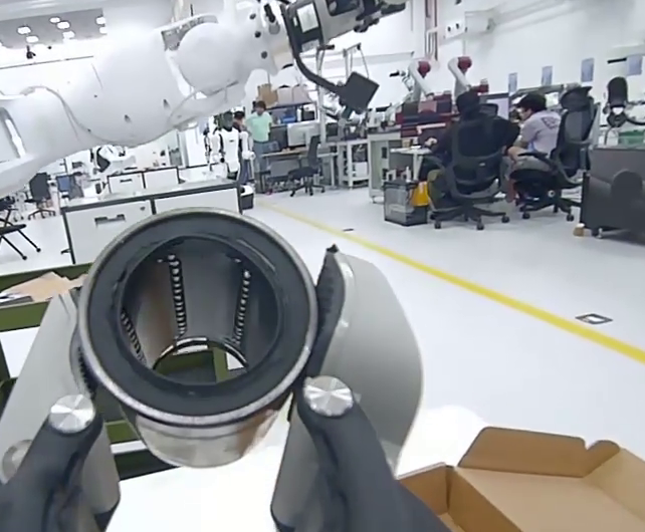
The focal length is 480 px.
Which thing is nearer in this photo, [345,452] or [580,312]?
[345,452]

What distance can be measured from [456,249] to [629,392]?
6.477ft

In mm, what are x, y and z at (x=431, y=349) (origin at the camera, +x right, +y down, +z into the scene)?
(458, 369, 2255)

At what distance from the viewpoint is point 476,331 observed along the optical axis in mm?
2394

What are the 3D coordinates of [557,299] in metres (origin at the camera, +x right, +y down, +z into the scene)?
(1.142, 0.167, 2.654)

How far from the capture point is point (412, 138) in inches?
193.54

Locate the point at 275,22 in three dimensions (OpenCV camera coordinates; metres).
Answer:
(-0.054, -0.266, 0.531)

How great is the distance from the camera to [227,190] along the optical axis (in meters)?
2.002

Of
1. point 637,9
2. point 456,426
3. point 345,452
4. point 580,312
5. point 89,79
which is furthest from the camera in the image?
point 637,9

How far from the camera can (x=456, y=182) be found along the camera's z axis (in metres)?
4.308

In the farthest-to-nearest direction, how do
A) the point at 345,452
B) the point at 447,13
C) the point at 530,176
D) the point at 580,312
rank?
the point at 447,13 → the point at 530,176 → the point at 580,312 → the point at 345,452

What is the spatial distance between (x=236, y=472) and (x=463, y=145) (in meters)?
4.003

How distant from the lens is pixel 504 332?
7.731 feet

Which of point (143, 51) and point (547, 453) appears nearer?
point (143, 51)

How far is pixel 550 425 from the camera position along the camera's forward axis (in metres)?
1.691

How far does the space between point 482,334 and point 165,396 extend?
238.9 cm

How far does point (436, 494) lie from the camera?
1.871 ft

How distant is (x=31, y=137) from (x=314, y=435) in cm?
56.0

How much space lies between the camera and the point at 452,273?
3.215 metres

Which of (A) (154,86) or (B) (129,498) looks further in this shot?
(B) (129,498)

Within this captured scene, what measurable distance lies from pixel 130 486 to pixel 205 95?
54.9cm

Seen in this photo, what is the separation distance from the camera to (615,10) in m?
5.683

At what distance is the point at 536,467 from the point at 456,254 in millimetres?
3054
